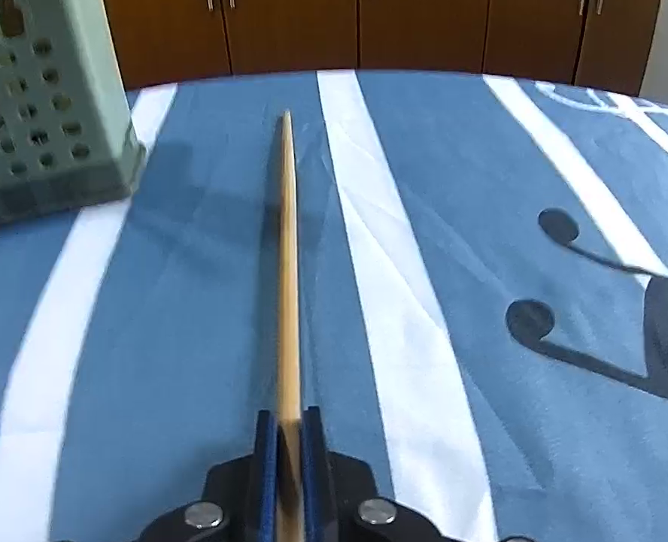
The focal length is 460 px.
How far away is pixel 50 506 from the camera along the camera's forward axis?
108 millimetres

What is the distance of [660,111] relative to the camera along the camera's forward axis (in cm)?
34.4

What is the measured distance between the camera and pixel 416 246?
191 millimetres

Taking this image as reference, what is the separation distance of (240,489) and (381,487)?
5.0 cm

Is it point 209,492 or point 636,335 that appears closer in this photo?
point 209,492

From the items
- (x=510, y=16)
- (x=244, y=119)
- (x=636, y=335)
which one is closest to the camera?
(x=636, y=335)

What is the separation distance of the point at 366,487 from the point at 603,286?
0.149 metres

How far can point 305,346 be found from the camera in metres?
0.154

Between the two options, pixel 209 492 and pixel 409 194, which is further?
pixel 409 194

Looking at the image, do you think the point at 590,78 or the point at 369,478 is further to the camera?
the point at 590,78

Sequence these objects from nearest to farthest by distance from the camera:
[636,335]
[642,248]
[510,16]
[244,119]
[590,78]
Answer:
[636,335] → [642,248] → [244,119] → [510,16] → [590,78]

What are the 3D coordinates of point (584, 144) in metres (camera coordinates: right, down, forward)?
(0.170, -0.087, 0.271)

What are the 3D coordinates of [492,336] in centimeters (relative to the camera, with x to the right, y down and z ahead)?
(5.7, 2.2, 15.8)

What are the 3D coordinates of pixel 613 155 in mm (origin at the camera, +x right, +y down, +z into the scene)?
(190, -81, 265)

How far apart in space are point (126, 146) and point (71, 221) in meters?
0.048

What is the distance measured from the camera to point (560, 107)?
31.1 centimetres

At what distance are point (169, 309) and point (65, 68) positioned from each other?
117 millimetres

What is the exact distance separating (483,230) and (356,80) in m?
0.175

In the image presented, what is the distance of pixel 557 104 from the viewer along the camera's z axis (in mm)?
317

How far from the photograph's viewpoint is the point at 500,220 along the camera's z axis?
0.677 feet

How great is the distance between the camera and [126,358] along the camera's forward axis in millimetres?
149

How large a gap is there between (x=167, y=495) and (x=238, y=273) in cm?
9.1

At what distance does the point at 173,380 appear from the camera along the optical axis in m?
0.144
